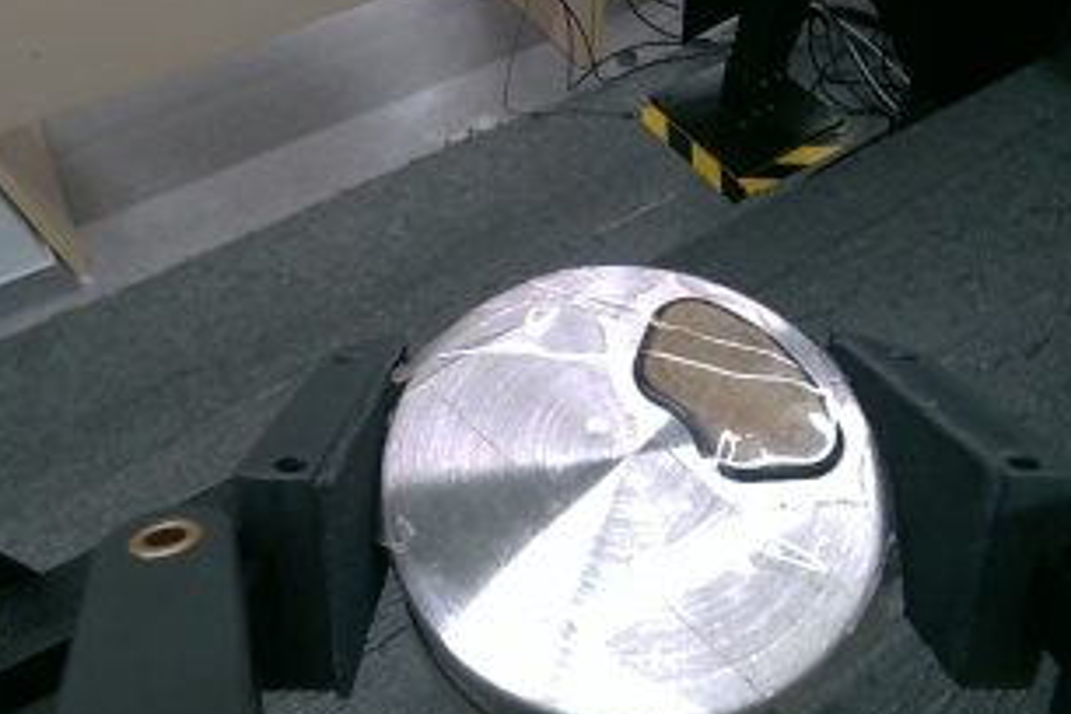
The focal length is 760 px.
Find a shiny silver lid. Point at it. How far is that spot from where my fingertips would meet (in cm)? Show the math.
Where the fingertips would meet: pixel (600, 394), depth ≈ 11.4 cm
Shiny silver lid: pixel (635, 491), depth ≈ 8.1 cm
Forward = object depth − fingertip depth = 8.1 − 11.4 = -3.3 cm
Right of the fingertips ≈ 0.1 cm
Down from the fingertips ≈ 0.8 cm
Total distance = √(forward² + right² + down²) = √((-3.3)² + 0.1² + 0.8²) = 3.4 cm
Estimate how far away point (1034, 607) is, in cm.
7.3
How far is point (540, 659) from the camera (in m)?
0.073
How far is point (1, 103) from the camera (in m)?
1.284
